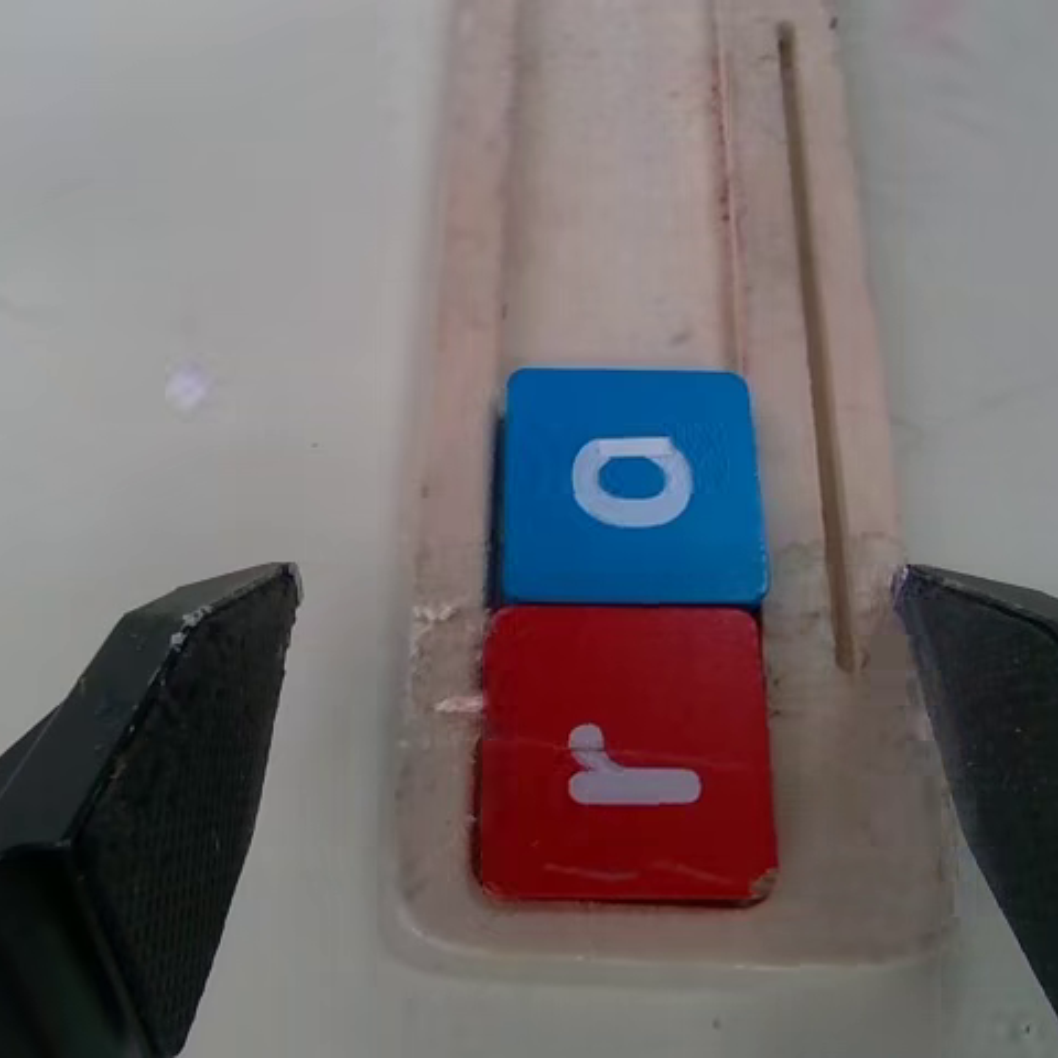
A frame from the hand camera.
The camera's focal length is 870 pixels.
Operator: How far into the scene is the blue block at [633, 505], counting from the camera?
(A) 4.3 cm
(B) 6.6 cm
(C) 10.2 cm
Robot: C
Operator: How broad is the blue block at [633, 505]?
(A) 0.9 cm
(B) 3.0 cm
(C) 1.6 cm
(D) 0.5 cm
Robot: B
